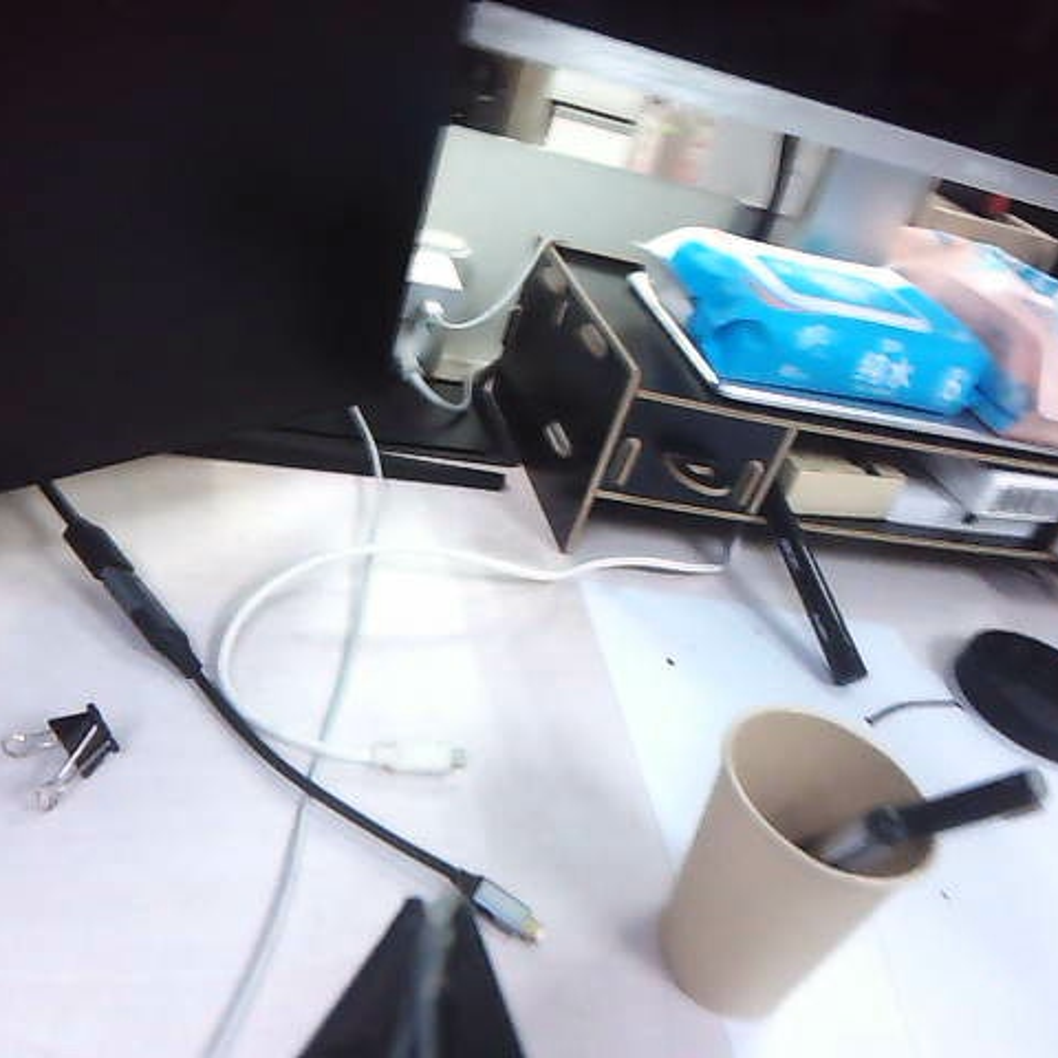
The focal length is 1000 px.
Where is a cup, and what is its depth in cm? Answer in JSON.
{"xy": [790, 865], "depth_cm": 30.8}
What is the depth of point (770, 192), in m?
0.717
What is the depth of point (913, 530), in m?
0.656
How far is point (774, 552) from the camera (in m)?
0.658
